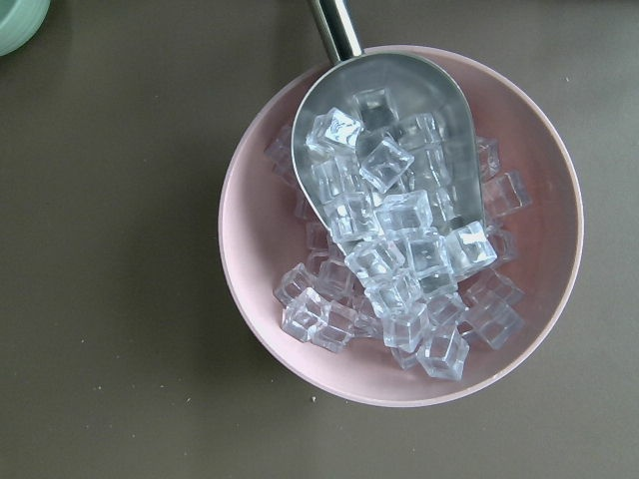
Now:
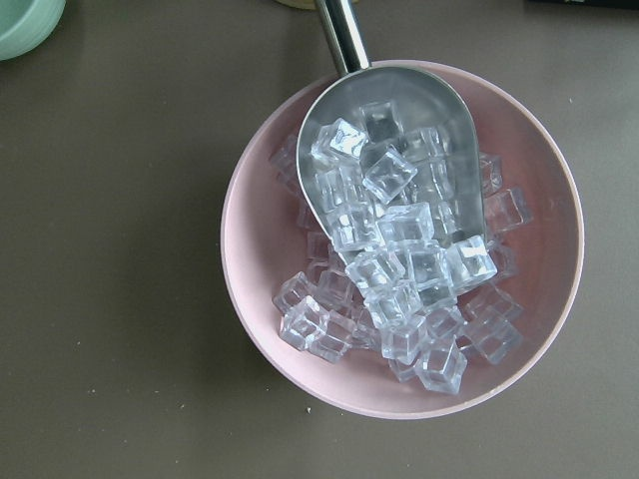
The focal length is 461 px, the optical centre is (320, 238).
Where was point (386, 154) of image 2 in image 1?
[382, 142]
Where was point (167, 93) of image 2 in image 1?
[158, 87]
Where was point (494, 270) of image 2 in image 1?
[494, 256]
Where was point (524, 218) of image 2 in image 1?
[523, 201]
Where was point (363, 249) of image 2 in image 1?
[362, 239]
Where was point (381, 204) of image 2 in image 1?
[379, 192]
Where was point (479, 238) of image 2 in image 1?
[478, 223]
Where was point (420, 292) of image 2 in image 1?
[421, 280]
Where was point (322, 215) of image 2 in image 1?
[320, 206]
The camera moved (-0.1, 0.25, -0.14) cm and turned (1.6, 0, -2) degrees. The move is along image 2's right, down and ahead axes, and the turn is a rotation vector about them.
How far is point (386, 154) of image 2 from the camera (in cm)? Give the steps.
Same point in image 1: (382, 142)
Lens distortion: small
With the camera's turn undone = (382, 142) rotated by (-1.6, 0, 2) degrees = (385, 158)
Shift in y = 158 − 154 = 4 px, too small to triangulate
Estimated depth ≈ 25.8 cm
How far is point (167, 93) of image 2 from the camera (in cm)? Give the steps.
Same point in image 1: (158, 87)
Lens distortion: small
With the camera's turn undone = (158, 87) rotated by (-1.6, 0, 2) degrees = (165, 96)
Shift in y = 96 − 93 = 3 px, too small to triangulate
Estimated depth ≈ 37.1 cm
